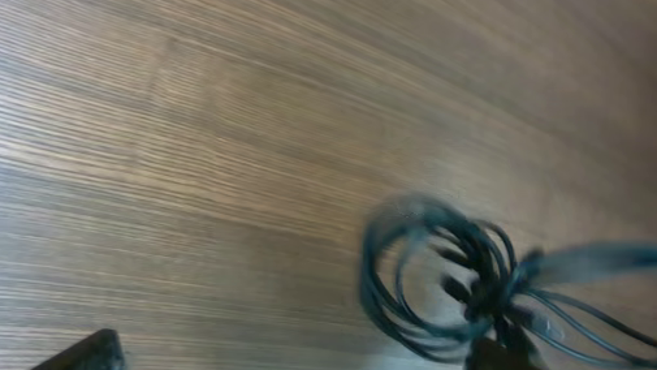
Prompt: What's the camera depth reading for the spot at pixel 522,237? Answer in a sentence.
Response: The distance from the camera to the spot at pixel 522,237 comes out to 41.3cm.

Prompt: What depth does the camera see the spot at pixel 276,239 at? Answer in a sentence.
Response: Along the camera's viewing axis, the spot at pixel 276,239 is 29.0cm out.

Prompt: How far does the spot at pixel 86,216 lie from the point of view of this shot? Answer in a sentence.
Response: The spot at pixel 86,216 has a depth from the camera of 23.3cm.

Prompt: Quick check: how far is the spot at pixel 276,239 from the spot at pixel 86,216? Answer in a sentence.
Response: The actual distance between the spot at pixel 276,239 and the spot at pixel 86,216 is close to 12.0cm.

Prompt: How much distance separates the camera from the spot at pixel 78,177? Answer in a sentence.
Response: The spot at pixel 78,177 has a depth from the camera of 23.2cm.

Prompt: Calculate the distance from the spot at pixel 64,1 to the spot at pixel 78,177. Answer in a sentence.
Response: Going straight from the spot at pixel 64,1 to the spot at pixel 78,177 covers 10.0cm.

